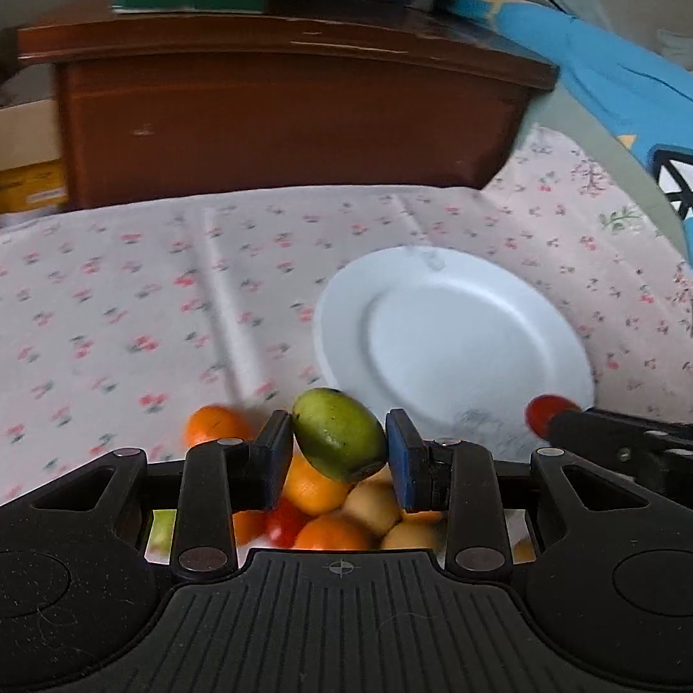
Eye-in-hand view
Q1. To reach the white plate near (445, 337), does the red tomato near (284, 522) need to go left or right, judging by the image?
A1. right

Q2. The location of the green fruit near (340, 437): how do I move the red tomato near (284, 522) there, using the camera's left/right, up/down and forward/back? [centimeters] Use signs: + is right and down and forward.
A2. [2.7, -6.0, -6.1]

Q3. quick depth q: does the white plate near (445, 337) need to go farther from the cam or closer to the cam to get to the green fruit near (340, 437)?
A3. closer

Q4. Estimate the width of the green fruit near (340, 437): is it below 6 cm?
A4. yes

Q5. The white plate near (445, 337) stays where it is. Does the red tomato near (284, 522) need to move up or down in the image to get there?
A5. up

